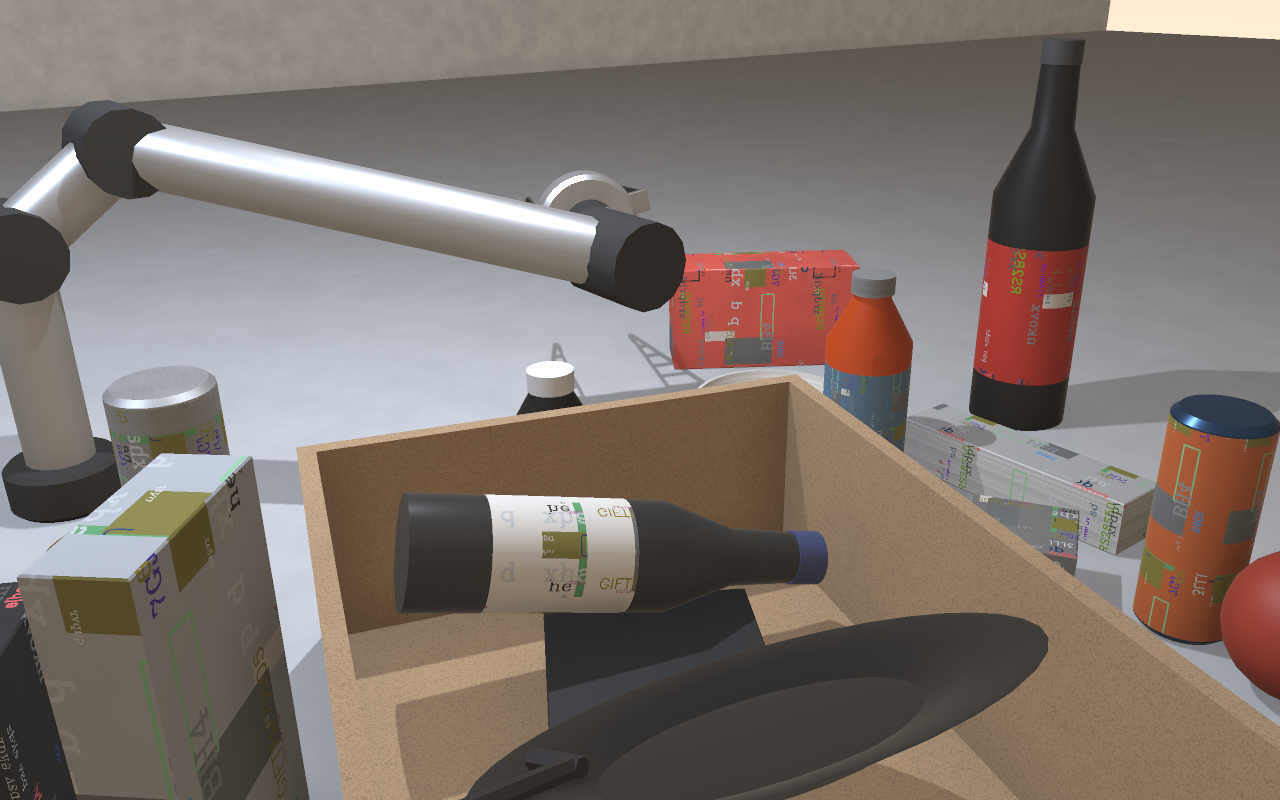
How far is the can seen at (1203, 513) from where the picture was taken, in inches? ~22.5 inches.
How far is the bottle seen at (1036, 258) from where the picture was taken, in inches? ~32.4 inches.
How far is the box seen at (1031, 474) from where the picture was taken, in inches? ~28.7 inches.
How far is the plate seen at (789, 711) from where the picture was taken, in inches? ~17.3 inches.
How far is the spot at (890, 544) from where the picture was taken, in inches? ~22.4 inches.
